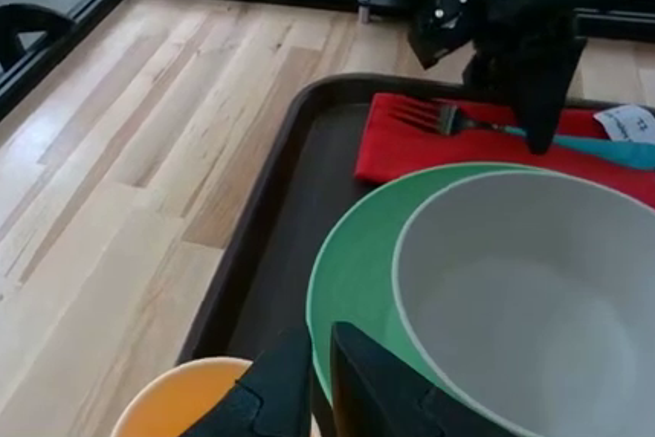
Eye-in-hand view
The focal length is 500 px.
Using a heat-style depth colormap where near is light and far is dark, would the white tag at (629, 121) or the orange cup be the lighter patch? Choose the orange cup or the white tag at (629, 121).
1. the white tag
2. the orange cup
2.
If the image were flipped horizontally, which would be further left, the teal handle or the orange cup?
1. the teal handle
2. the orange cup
1.
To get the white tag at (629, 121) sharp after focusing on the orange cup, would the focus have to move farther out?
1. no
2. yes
2.
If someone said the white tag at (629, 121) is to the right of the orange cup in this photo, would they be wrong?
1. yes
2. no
2.
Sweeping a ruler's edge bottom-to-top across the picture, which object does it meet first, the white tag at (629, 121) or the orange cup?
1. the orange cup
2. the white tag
1.
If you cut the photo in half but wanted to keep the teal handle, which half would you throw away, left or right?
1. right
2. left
2.
